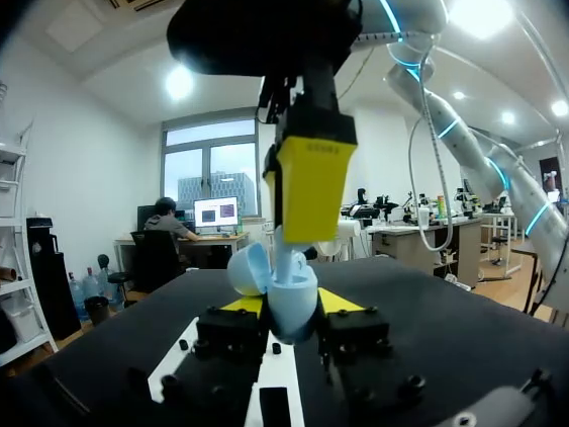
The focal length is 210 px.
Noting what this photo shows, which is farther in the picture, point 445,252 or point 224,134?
point 224,134

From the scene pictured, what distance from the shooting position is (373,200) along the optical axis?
268.7cm

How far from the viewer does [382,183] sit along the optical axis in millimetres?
2689

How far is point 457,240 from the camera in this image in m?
1.31

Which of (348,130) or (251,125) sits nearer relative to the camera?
(348,130)

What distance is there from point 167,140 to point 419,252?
3672 millimetres

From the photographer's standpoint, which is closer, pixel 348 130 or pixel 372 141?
pixel 348 130

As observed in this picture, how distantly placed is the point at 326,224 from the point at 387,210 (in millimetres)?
1797

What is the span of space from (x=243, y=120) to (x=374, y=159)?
78.36 inches

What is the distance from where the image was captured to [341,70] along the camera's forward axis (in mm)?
1946

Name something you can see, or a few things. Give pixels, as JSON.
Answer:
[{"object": "light-blue earbud case", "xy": [290, 283]}]

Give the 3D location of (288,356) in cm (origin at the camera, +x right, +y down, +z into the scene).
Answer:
(0.3, 16.4, 20.4)

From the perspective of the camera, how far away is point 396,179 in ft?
8.81

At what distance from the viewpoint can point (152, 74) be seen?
1.59 m

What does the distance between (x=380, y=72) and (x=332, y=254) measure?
2183 mm

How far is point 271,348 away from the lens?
8.78 inches

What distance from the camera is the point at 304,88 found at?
2.78 inches

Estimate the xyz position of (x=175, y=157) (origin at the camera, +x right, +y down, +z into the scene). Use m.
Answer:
(-1.749, -0.885, 2.998)
